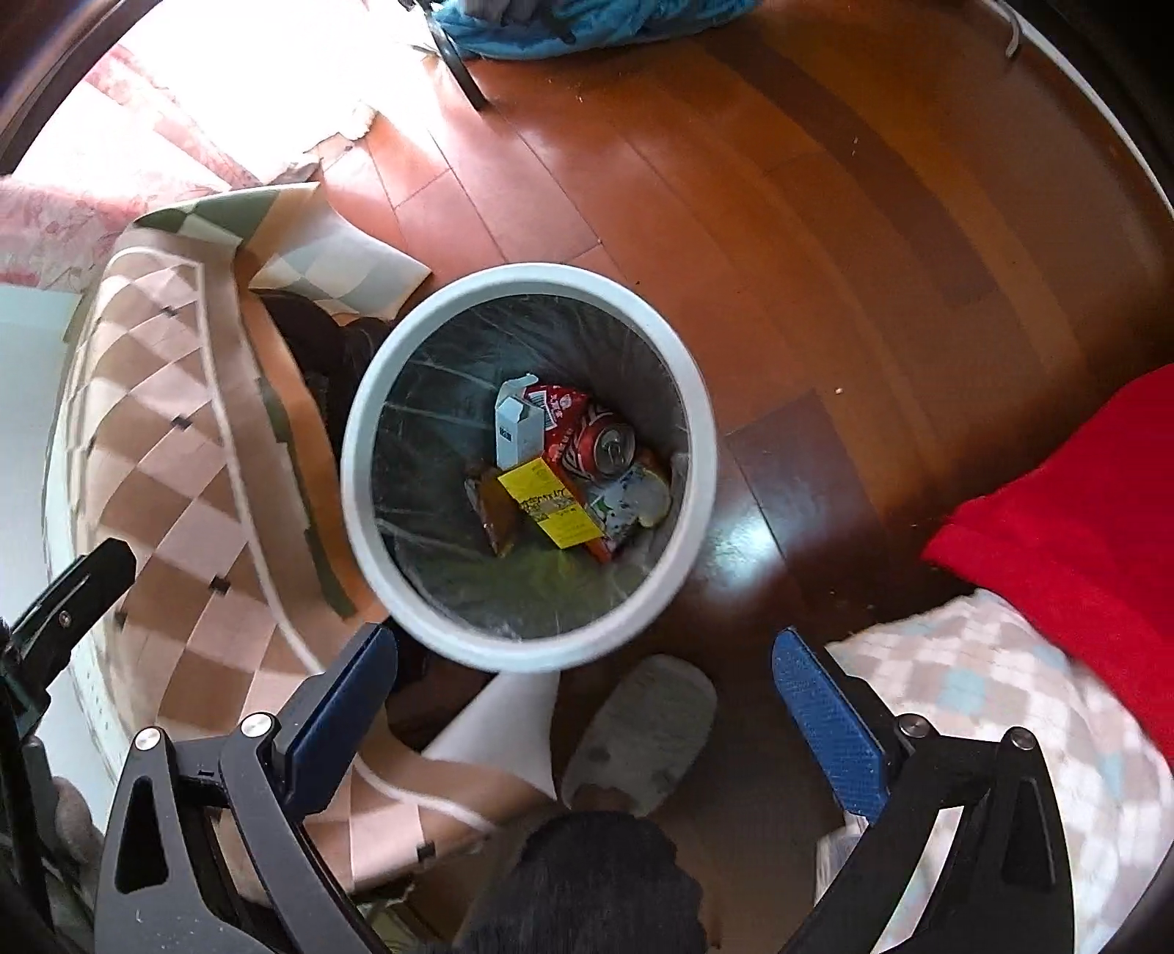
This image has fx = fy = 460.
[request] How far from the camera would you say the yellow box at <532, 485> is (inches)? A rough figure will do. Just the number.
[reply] 16
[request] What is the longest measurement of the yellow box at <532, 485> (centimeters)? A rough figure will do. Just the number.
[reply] 10
